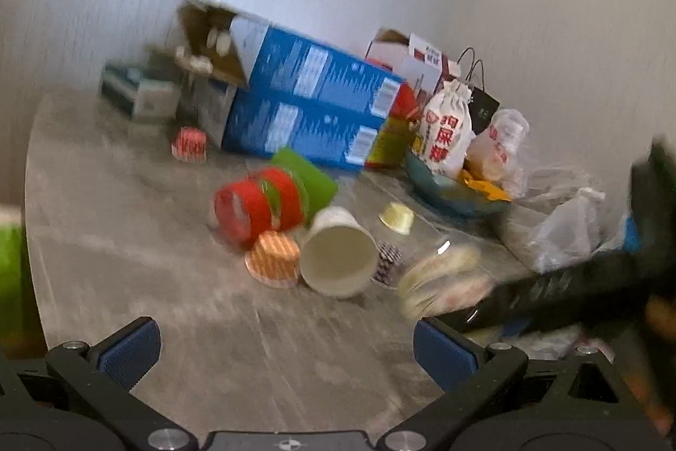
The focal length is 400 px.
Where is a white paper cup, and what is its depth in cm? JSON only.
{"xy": [338, 254], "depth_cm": 35.7}
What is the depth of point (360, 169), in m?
0.790
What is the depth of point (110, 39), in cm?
63.9
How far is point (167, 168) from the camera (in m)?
0.491
